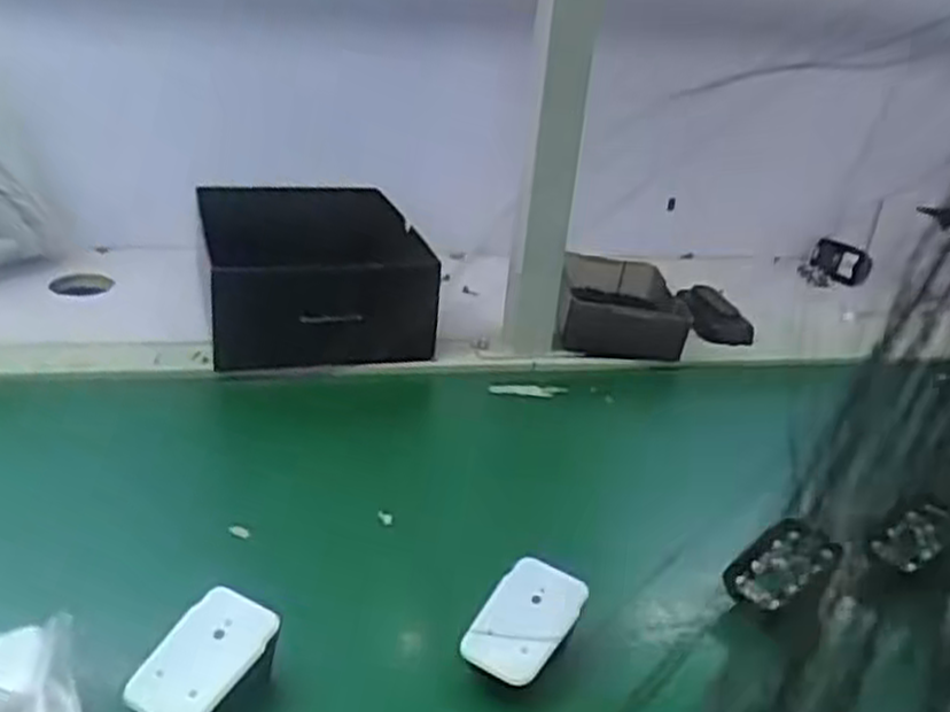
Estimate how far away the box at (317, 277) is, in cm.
82.7
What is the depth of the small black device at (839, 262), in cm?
111.8
